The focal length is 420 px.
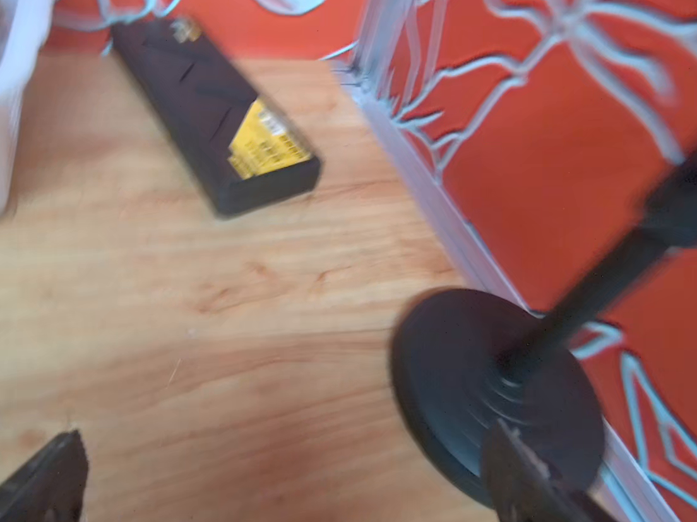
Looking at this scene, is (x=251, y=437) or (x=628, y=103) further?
(x=628, y=103)

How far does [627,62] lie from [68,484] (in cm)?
34.2

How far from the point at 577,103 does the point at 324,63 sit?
0.28 m

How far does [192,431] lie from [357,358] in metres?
0.10

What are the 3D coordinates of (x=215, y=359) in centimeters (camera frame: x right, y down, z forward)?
(-7.2, 4.8, 22.5)

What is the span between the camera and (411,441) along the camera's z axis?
0.23 metres

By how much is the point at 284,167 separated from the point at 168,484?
192 mm

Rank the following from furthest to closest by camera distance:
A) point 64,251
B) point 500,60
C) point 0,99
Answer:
point 500,60 > point 64,251 > point 0,99

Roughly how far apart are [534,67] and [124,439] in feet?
1.17

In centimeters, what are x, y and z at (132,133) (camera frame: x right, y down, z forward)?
(-17.2, -9.5, 30.9)

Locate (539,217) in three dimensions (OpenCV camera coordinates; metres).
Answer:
(0.143, -0.034, 0.349)

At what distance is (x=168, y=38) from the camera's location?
371mm

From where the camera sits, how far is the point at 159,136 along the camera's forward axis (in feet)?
1.03

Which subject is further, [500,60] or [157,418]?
[500,60]

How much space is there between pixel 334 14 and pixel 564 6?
26.0cm

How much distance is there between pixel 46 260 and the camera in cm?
22.4

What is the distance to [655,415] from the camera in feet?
0.99

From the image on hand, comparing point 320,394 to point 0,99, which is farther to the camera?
point 320,394

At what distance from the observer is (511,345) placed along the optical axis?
0.26m

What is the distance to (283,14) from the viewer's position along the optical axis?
45.3 cm

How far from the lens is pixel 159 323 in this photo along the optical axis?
22.5 centimetres

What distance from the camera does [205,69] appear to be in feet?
1.16

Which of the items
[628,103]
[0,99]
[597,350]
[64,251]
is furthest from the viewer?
[597,350]
